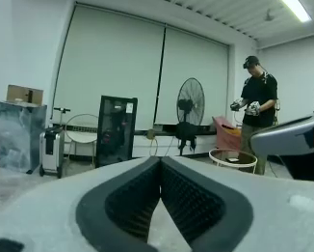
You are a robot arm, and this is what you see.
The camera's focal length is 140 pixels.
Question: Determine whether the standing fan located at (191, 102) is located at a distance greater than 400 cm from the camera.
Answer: No.

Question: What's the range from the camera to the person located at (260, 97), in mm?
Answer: Estimated at 1767 mm.

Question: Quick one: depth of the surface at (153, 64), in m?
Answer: I'd say 2.578 m.

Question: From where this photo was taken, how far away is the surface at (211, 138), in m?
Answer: Somewhere near 3.167 m.

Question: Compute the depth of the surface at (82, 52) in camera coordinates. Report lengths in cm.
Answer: I'd say 210.2 cm.

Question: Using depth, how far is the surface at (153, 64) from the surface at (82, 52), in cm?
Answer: Around 132.5 cm.

